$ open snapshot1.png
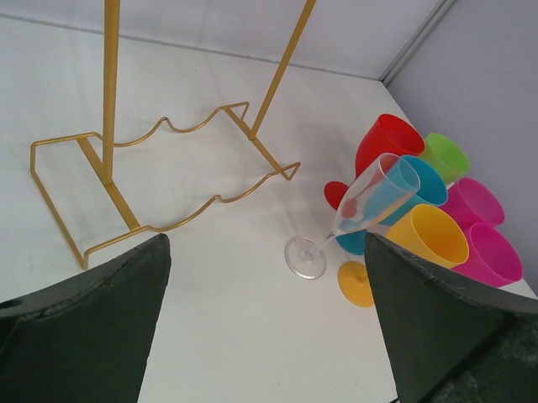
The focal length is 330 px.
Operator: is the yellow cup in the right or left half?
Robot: Right.
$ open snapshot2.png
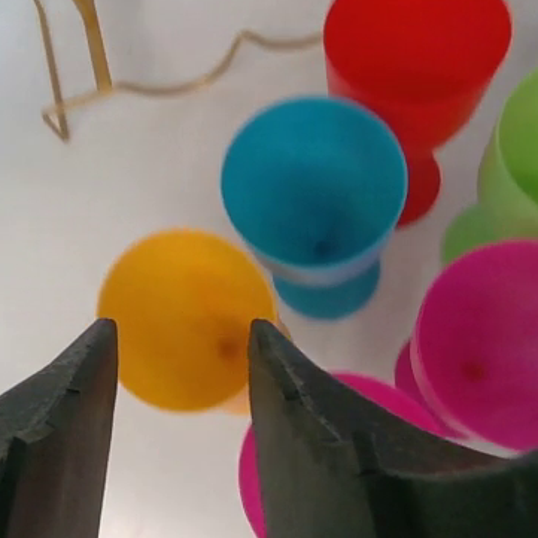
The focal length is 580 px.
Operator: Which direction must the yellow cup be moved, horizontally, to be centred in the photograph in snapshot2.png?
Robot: Right.
